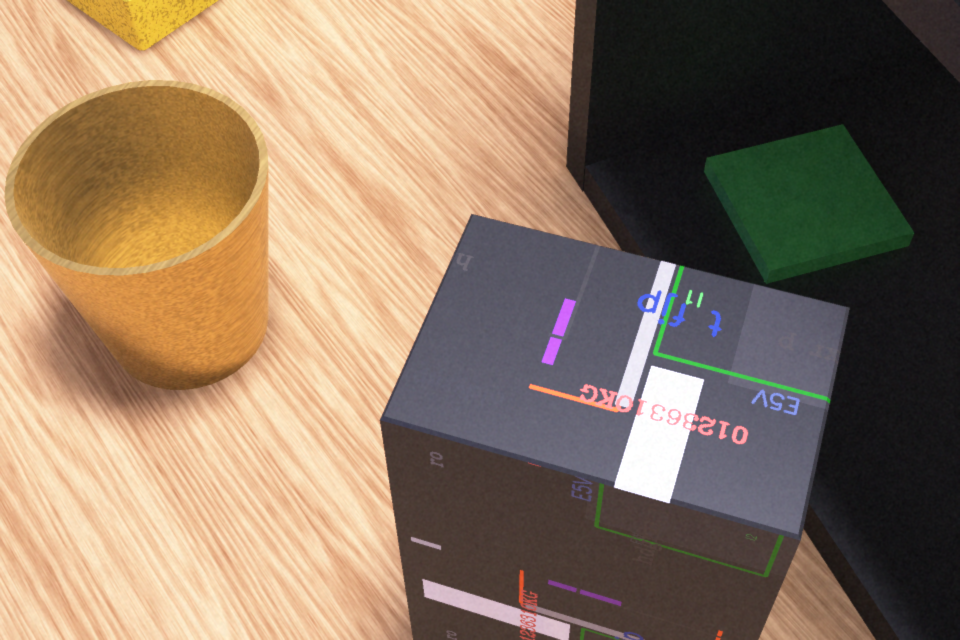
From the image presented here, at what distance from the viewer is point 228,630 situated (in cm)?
43.6

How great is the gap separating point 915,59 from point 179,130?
0.323m

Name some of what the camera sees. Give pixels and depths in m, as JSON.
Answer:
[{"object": "cup", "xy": [148, 208], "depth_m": 0.501}, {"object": "tile", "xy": [807, 203], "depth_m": 0.511}]

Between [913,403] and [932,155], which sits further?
[932,155]

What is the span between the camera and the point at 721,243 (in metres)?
0.511

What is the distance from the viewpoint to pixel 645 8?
1.568 ft

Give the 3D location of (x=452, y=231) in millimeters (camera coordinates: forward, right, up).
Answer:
(537, -12, 37)

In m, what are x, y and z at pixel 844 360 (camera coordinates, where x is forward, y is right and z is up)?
(0.477, 0.136, -0.015)

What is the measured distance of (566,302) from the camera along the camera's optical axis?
29.7 cm

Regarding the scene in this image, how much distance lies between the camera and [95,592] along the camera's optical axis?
1.461 ft

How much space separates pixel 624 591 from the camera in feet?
1.011

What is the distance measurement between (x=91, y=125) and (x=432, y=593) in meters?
0.226

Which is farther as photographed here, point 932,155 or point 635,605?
point 932,155

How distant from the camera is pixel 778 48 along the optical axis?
0.530 metres

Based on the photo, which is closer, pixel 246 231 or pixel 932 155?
pixel 246 231

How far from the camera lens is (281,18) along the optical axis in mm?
616

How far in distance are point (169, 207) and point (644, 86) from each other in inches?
7.64

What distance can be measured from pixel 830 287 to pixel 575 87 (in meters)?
0.128
